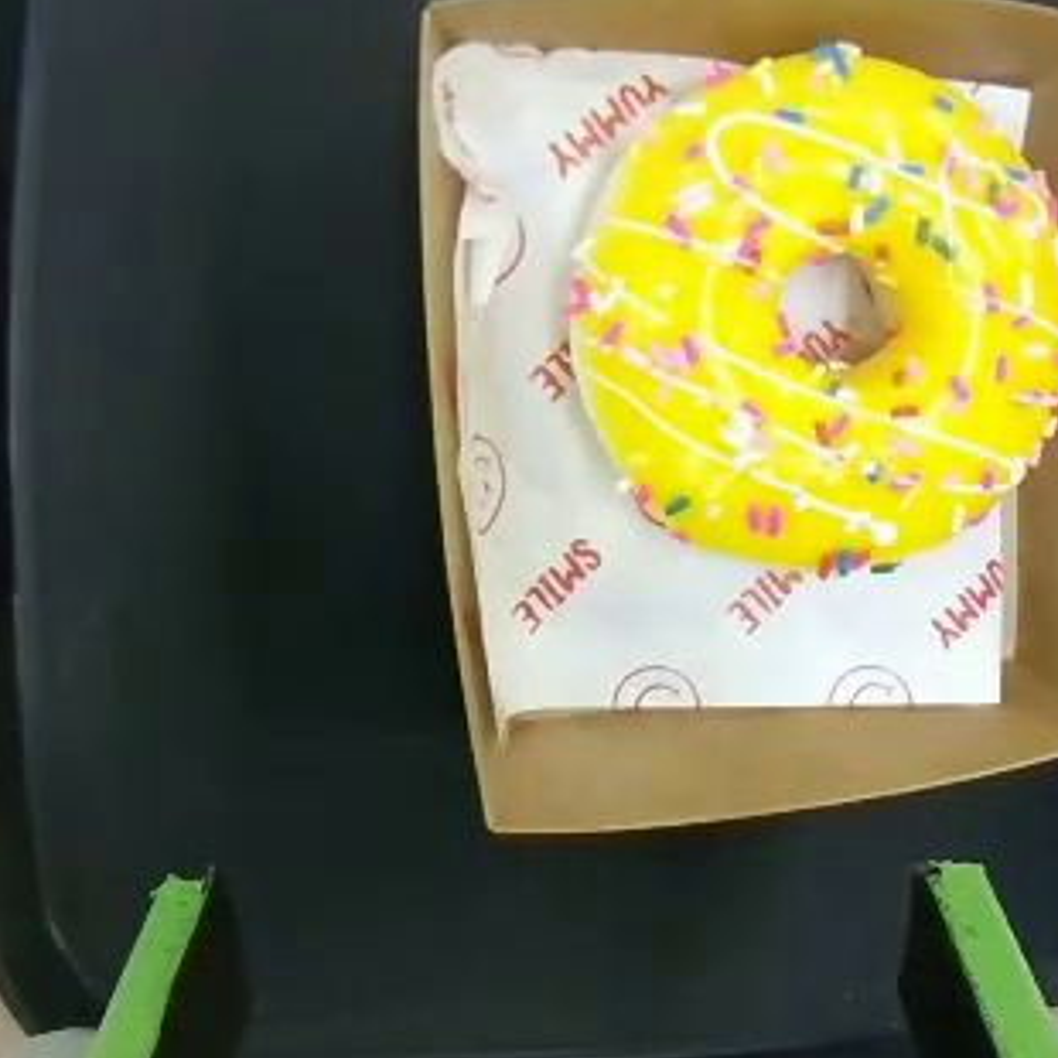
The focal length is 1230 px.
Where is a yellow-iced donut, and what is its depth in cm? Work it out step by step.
Pixel: (776, 459)
Opposite edges: (716, 84), (935, 543)
Apparent size = √((935 - 716)² + (543 - 84)²) = 509 px
Actual size ≈ 9.3 cm
Distance from the camera = focal length × actual size / apparent size = 1230 × 9.3 / 509 = 22.5 cm
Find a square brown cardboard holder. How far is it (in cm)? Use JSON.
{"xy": [558, 773], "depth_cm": 23.0}
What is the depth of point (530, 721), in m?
0.239
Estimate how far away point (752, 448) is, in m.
0.216
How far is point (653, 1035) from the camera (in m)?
0.265
